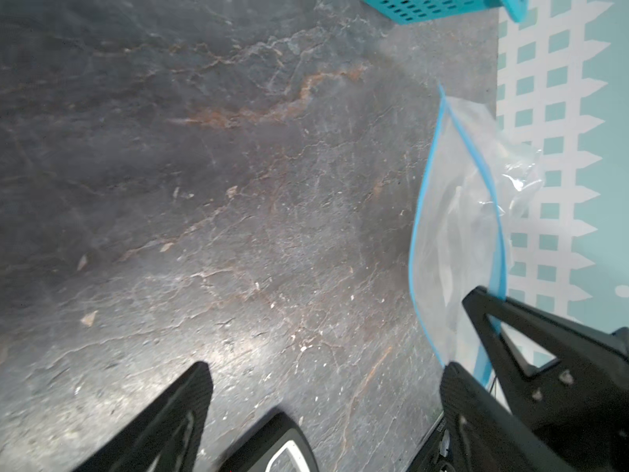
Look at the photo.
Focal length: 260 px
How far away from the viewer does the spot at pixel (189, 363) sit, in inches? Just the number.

6.1

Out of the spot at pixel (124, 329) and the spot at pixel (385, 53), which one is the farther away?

spot at pixel (385, 53)

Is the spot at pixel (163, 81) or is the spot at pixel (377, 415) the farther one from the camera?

spot at pixel (377, 415)

